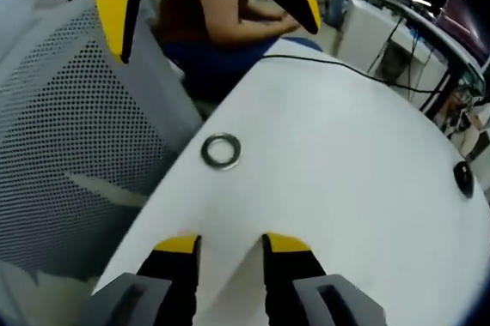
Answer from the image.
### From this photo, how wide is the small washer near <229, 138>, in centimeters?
Around 3 centimeters, I'd say.

